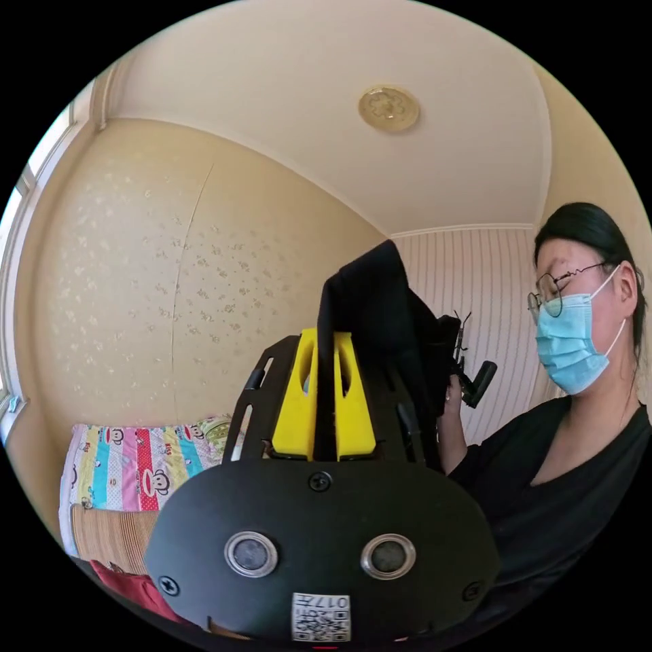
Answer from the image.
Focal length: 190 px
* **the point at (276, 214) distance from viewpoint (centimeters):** 170
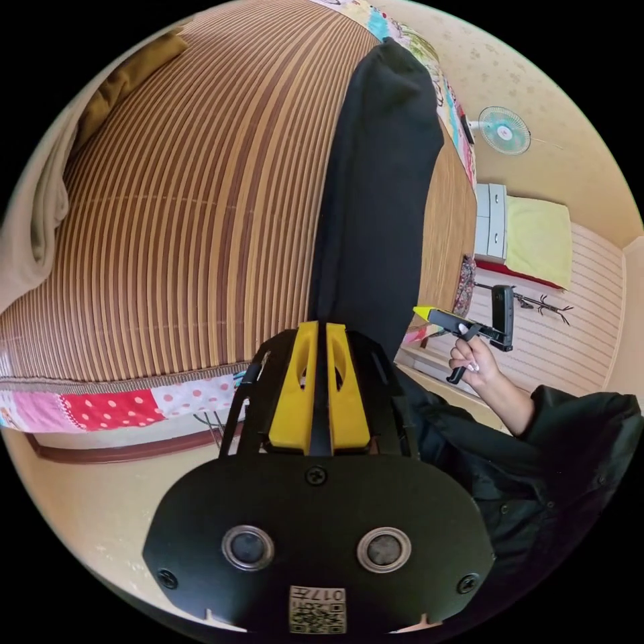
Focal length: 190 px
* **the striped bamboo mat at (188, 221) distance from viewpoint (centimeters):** 13
